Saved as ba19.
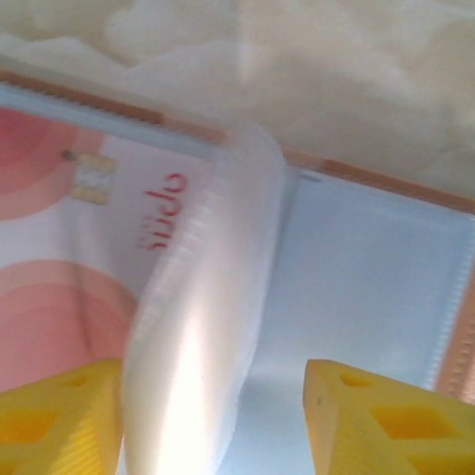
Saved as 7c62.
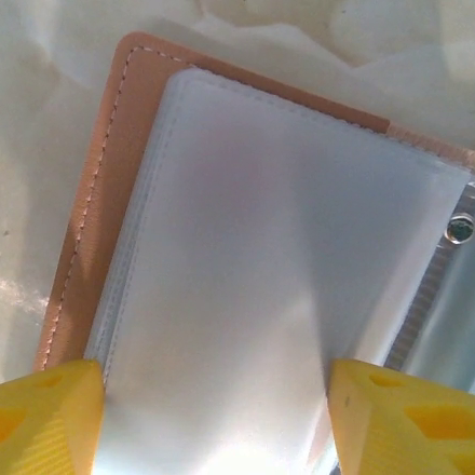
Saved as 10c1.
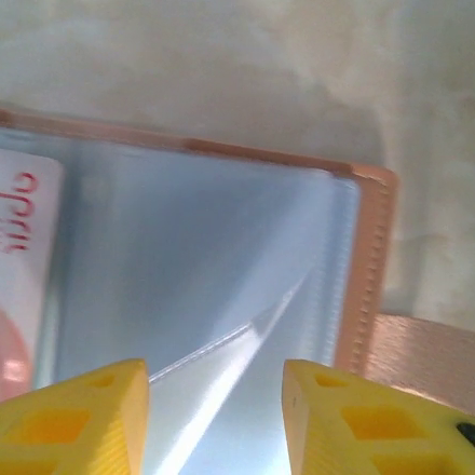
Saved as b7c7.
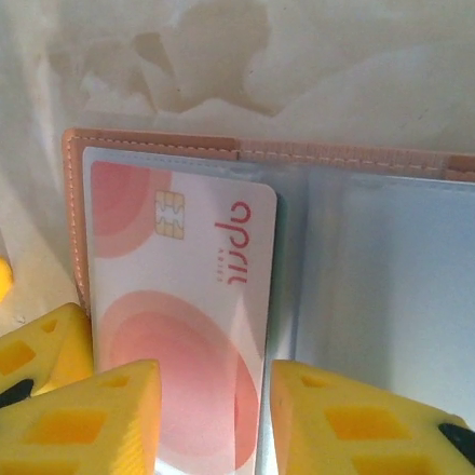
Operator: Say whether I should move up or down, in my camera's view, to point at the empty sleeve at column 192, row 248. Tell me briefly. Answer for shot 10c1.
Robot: Looks like up.
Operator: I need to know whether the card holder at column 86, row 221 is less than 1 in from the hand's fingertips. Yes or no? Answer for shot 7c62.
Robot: No
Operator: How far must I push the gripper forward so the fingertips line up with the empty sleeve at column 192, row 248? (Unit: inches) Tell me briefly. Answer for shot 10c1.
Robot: 0.9 in along the approach axis.
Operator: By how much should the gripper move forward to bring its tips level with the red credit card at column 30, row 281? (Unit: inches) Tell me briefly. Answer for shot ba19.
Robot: Approx. 0.7 in.
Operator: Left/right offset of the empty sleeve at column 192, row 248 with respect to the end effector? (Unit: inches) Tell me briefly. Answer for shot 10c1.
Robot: 0.2 in left, approximately.
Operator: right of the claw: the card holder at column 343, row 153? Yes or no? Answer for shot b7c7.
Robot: Yes
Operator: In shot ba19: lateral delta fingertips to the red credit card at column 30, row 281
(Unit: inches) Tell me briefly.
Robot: I'd say 1.8 in left.
